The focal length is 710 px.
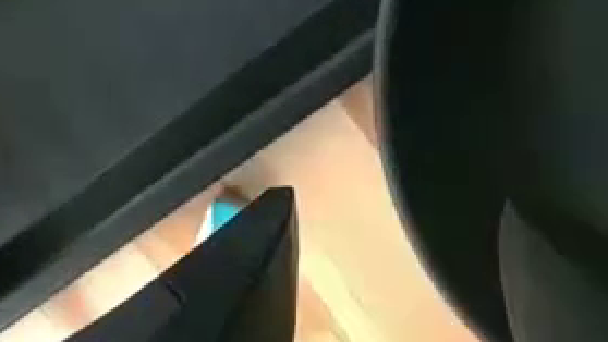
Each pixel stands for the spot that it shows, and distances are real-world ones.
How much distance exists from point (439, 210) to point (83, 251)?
0.364 ft

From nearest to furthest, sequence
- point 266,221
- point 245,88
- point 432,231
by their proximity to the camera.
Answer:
1. point 266,221
2. point 432,231
3. point 245,88

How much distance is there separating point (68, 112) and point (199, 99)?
4.5 centimetres

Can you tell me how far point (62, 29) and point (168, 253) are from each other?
80 millimetres

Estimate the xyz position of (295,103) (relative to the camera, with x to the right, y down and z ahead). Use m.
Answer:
(-0.002, -0.019, 0.198)

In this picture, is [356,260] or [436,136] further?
[356,260]

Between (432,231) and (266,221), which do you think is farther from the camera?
(432,231)

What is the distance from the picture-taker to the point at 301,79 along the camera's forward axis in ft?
0.66

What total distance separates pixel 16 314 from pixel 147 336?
19.0 centimetres

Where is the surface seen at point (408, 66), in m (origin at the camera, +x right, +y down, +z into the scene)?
(0.025, -0.025, 0.166)

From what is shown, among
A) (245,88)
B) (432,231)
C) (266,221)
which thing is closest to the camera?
(266,221)

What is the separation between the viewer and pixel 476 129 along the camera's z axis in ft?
0.63

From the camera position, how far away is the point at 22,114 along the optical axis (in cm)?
23.4

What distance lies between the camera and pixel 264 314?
8.1 cm

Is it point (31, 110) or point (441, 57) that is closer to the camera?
point (441, 57)

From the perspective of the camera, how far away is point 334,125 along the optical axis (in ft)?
0.71

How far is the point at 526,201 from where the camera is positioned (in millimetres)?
204

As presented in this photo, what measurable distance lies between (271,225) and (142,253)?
15.5cm

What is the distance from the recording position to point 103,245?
22.0 cm

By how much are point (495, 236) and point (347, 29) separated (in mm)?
70

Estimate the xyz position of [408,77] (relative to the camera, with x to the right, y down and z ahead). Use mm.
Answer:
(25, -23, 167)

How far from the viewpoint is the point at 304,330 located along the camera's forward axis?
0.24m

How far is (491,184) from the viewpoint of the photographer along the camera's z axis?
19.6 centimetres
